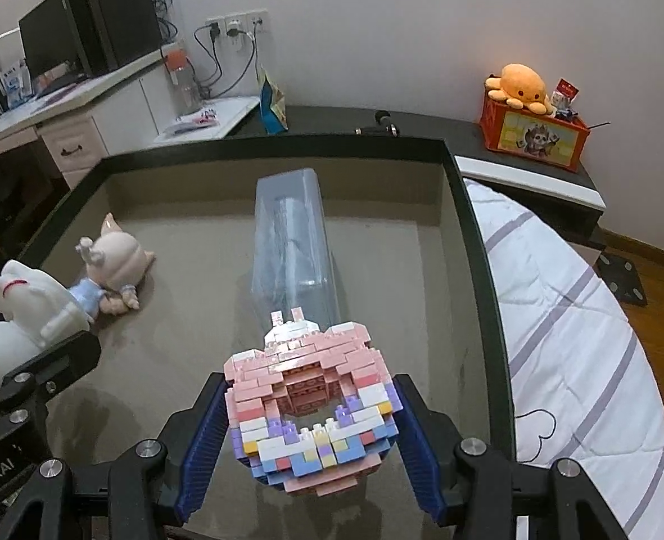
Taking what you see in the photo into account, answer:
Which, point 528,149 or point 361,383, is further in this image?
point 528,149

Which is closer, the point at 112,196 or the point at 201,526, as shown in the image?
the point at 201,526

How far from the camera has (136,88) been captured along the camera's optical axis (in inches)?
35.34

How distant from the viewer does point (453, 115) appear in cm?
107.9

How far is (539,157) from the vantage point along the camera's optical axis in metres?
0.887

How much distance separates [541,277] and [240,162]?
8.81 inches

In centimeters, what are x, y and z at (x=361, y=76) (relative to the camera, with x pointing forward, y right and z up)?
(105.8, 11.1, 66.4)

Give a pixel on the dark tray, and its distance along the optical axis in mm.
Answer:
(478, 269), 146 mm

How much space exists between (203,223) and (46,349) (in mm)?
161

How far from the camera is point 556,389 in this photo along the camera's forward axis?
0.492ft

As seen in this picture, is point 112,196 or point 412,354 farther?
point 112,196

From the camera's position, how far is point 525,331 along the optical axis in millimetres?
176

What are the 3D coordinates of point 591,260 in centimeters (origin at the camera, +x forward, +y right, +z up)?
(88.5, 83.6, 4.9)

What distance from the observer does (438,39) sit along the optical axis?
0.899m

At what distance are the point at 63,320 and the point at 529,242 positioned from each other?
0.940 feet

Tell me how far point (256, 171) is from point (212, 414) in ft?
0.637

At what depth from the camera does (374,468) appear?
0.277 ft

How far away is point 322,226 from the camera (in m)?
0.149
